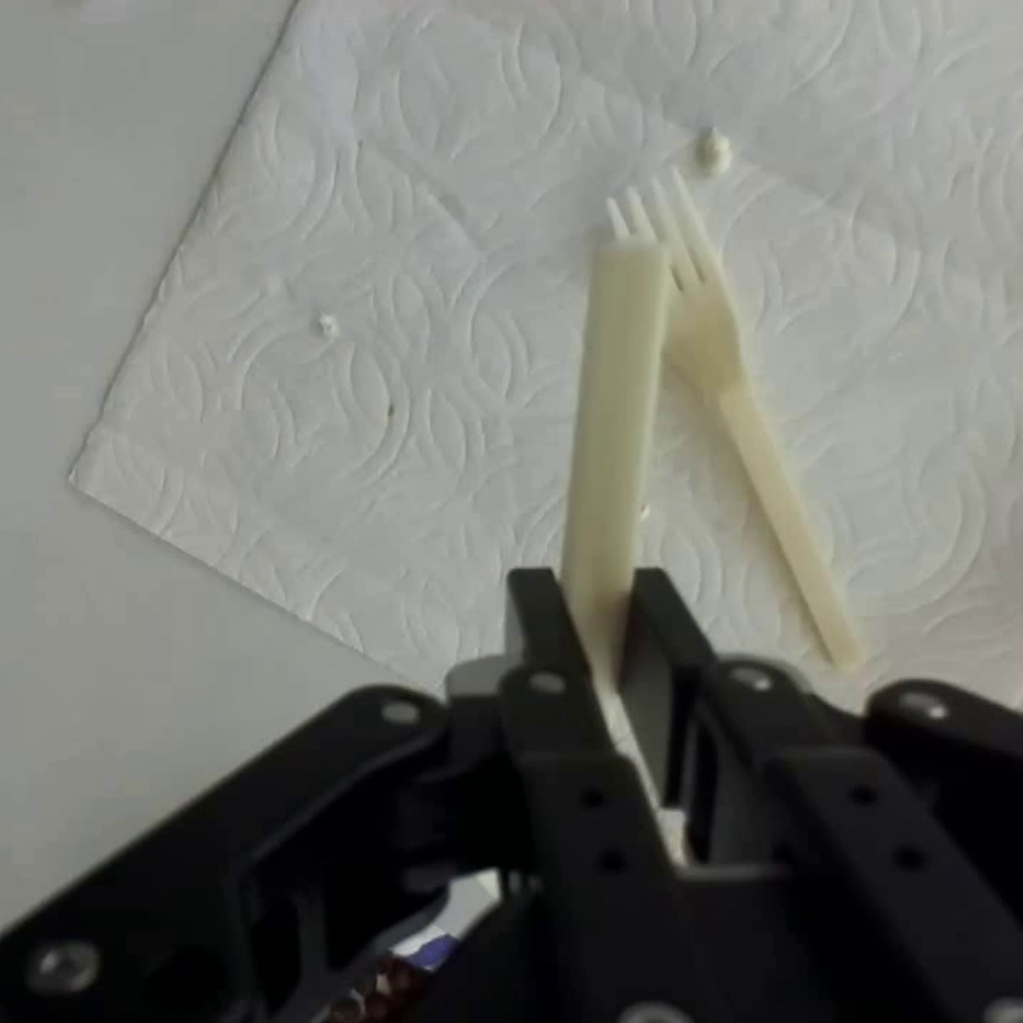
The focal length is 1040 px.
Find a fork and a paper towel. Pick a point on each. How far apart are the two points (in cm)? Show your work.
Fork: pixel (705, 328), depth ≈ 29.4 cm
Paper towel: pixel (1008, 210), depth ≈ 28.0 cm
Difference in the image plane ≈ 8.2 cm
Depth difference = 29.4 − 28.0 = 1.4 cm
Straight-line distance = √(difference in the image plane² + depth difference²) = √(8.2² + 1.4²) = 8.3 cm
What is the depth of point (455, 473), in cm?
31.1
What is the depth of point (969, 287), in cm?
28.4
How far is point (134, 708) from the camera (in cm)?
33.7
